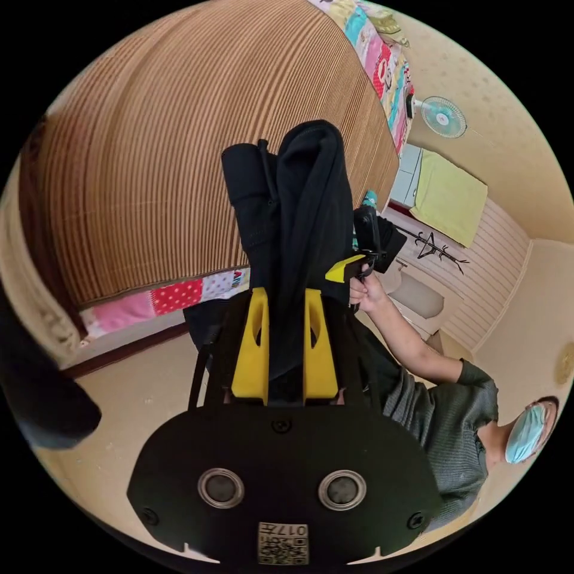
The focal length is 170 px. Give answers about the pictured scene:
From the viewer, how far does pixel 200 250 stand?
0.275 metres

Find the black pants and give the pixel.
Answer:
[287, 203]

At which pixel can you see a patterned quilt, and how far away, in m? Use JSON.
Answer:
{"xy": [180, 296], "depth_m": 0.292}

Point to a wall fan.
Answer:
[442, 116]

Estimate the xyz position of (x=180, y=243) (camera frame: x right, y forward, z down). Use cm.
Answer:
(-18.0, 23.7, -8.2)

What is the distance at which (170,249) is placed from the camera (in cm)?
22.8

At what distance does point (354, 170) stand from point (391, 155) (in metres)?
0.581

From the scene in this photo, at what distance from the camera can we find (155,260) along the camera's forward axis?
0.708ft

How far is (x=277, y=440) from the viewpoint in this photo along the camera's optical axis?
4.1 cm

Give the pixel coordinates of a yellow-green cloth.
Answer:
(448, 197)

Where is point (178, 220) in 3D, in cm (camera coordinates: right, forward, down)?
(-17.3, 21.5, -11.4)

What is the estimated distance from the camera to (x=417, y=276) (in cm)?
182.9

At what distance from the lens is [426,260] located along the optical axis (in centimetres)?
172.2

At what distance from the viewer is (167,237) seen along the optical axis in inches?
8.47

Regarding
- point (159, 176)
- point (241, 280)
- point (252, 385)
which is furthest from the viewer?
point (241, 280)

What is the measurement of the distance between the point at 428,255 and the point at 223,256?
2.373 metres

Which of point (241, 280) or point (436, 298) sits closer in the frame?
point (241, 280)

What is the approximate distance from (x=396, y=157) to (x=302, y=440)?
56.72 inches

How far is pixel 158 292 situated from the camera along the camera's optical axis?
9.69 inches

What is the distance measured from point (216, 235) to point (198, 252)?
0.149 feet

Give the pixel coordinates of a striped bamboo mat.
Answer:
(149, 149)

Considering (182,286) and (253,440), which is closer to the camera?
(253,440)
